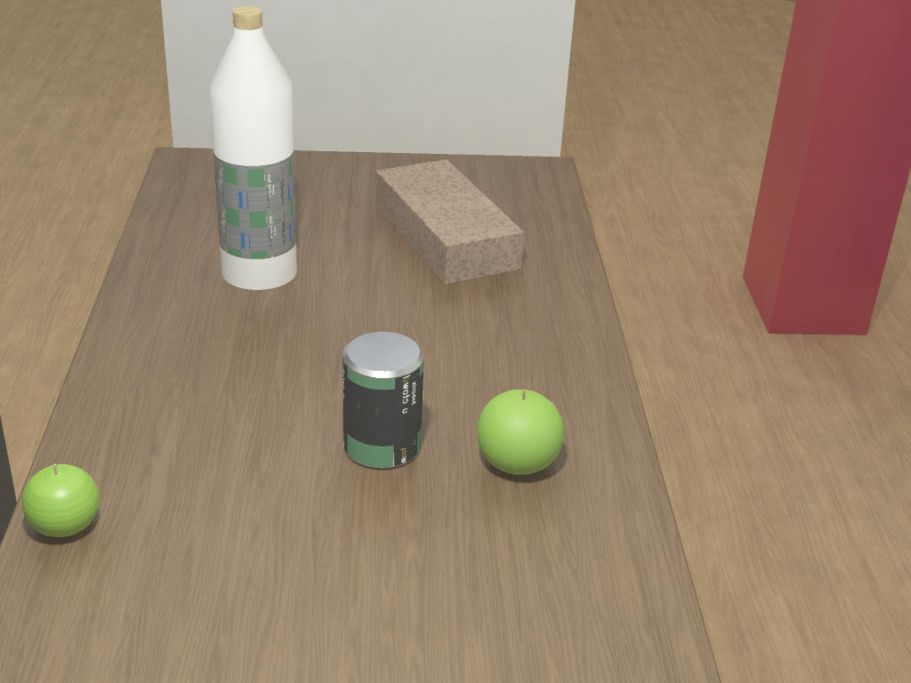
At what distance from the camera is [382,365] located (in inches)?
44.06

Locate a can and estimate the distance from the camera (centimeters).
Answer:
(382, 399), 112.2 centimeters

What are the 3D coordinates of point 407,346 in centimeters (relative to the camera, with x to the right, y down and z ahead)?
(-4.4, 0.4, 114.7)

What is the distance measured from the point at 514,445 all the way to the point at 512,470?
0.032m

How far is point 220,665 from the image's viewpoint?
0.960m

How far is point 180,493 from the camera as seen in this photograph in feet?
3.701

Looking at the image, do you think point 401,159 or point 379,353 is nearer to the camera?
point 379,353

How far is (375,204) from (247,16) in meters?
0.381

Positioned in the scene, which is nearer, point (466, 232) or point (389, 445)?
point (389, 445)

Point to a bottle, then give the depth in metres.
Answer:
(253, 158), 1.345 metres

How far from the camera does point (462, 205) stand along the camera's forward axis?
1521mm

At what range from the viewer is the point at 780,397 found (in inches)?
97.16

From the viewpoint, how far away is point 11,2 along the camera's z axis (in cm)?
425.1

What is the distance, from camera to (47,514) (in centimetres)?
103.8

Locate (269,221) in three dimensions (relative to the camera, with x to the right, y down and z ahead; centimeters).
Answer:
(-20.7, -13.3, 139.1)

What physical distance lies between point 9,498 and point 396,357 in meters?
1.171

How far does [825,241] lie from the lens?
254.7cm

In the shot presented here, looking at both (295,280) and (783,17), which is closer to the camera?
(295,280)

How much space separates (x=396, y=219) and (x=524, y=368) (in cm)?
33.5
